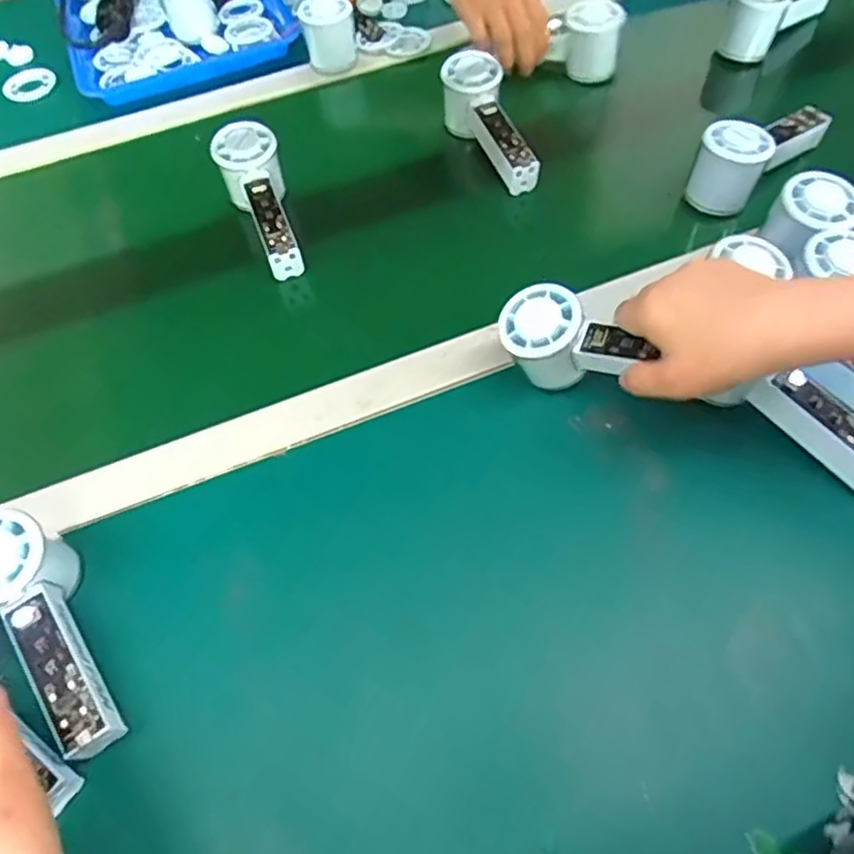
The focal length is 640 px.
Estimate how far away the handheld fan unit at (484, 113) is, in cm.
62.0
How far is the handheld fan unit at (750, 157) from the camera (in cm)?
58.2
